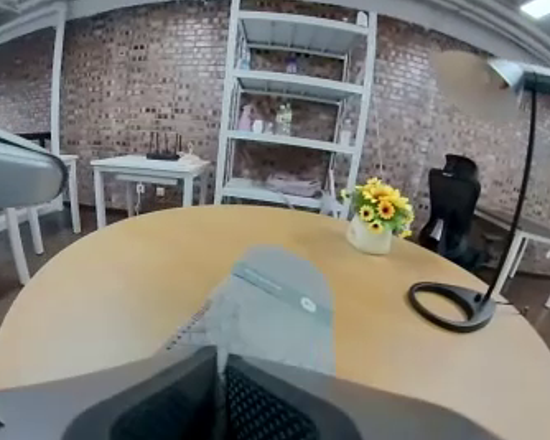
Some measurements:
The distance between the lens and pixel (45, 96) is 2.1 m.
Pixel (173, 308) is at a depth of 0.3 m.
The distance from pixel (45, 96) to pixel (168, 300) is 3.6 m.
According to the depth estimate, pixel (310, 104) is 2.3 m from the camera.
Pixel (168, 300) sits 0.3 m from the camera.
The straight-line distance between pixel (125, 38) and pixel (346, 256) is 3.0 m.
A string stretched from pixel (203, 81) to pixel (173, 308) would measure 2.4 m.
